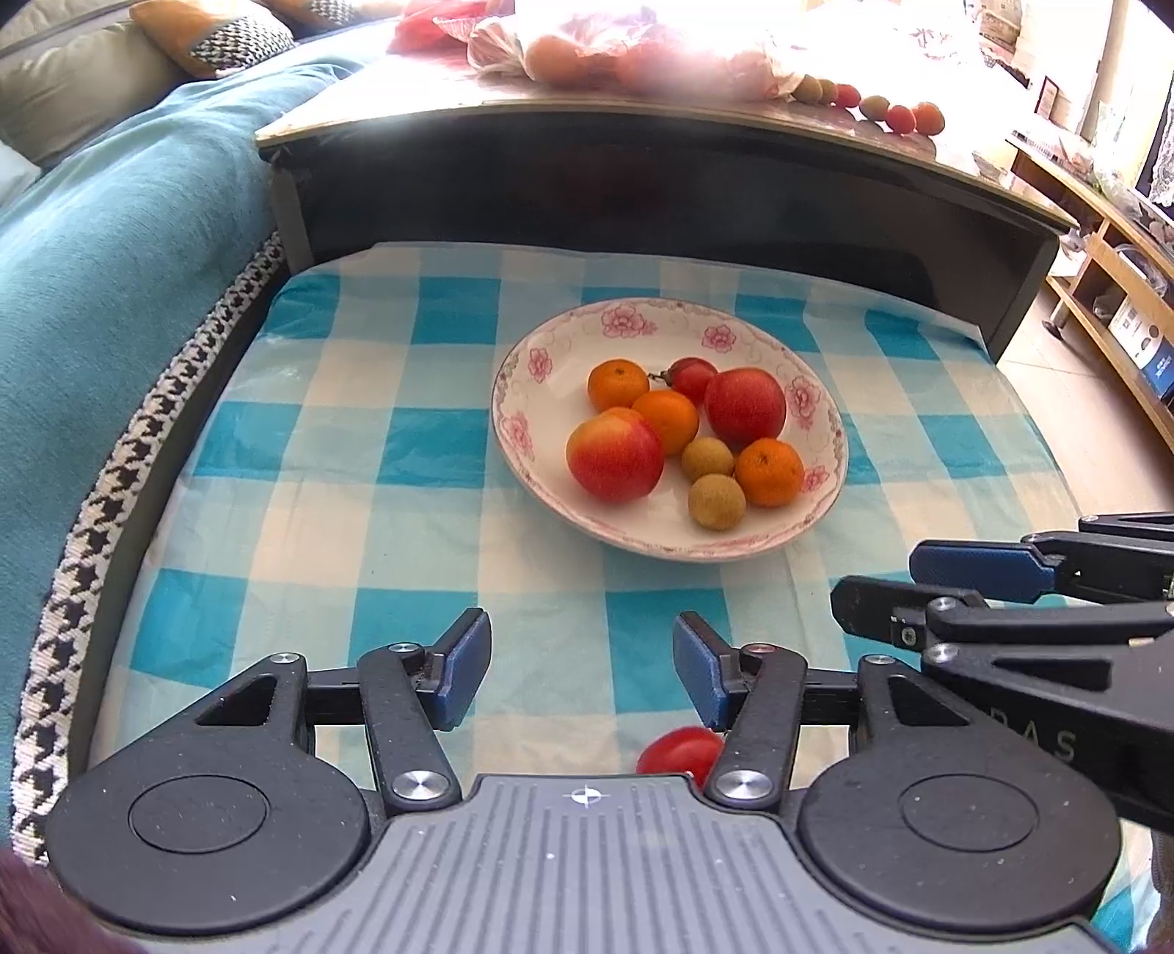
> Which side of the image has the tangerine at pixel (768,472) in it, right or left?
right
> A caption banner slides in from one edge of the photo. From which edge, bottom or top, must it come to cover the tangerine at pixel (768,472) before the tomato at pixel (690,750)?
top
